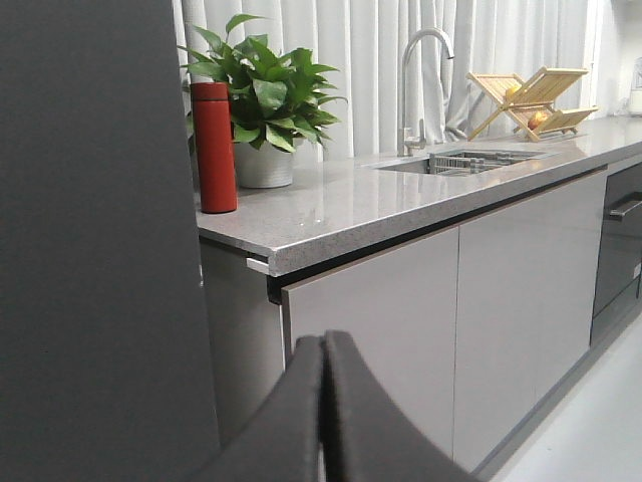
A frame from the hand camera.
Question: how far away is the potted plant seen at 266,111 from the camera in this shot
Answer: 1064 mm

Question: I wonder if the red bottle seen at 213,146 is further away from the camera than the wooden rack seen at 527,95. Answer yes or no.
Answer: no

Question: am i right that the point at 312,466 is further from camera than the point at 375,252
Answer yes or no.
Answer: no

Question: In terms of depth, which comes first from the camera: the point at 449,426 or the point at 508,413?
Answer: the point at 449,426

